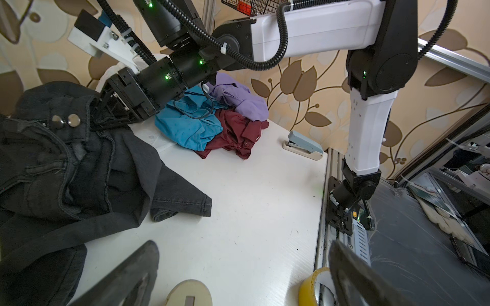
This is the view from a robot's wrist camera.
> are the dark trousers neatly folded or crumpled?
crumpled
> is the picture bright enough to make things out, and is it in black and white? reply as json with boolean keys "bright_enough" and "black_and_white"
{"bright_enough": true, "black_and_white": false}
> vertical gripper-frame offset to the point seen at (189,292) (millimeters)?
down 111 mm
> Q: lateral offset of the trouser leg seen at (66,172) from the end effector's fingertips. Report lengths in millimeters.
left 233 mm
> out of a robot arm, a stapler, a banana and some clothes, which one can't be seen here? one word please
banana
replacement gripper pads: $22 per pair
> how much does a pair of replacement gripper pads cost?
$22 per pair
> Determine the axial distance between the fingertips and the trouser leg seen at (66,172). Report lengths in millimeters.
132 mm
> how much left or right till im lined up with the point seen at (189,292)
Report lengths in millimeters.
left 55 mm
